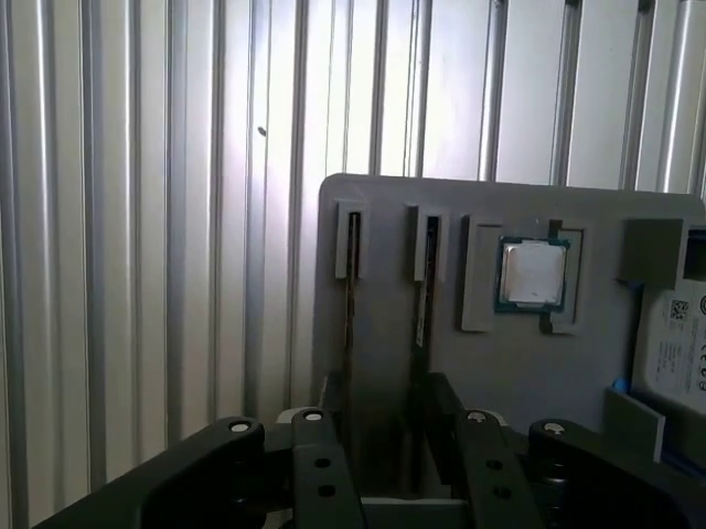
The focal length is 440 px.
If I'm looking through this camera, how far away is the ribbed bench at (167, 220)? Give it in inches. Round it. 9
Compute the depth of the grey holder at (387, 204) in camera coordinates. Give it in inches. Round it. 9
Give me the depth of point (266, 76). Give it in inches. Round it. 8
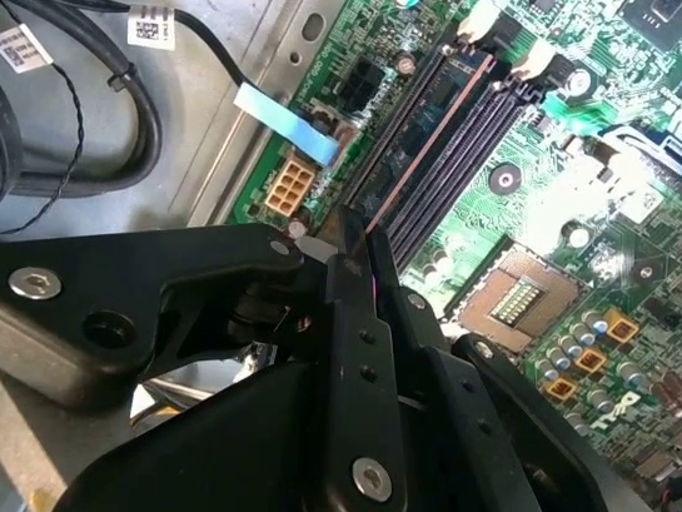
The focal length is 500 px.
If I'm looking through this camera, how far away is point (198, 94)? Give it in inches. Round it. 7
Compute the depth of the ram at (429, 140) in camera coordinates. Give it in inches. Round it. 7
Give me the depth of point (243, 81). Give it in inches. Round it. 6
